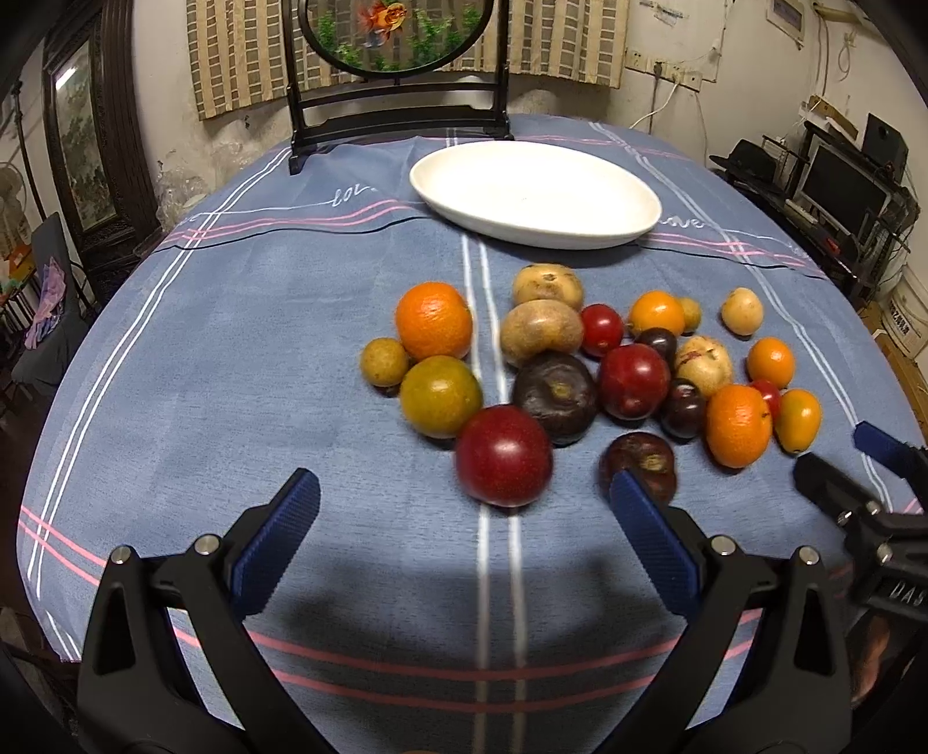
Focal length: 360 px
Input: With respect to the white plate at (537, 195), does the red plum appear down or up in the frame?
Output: down
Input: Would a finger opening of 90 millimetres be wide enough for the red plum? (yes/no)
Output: yes
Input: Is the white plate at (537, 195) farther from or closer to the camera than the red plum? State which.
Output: farther
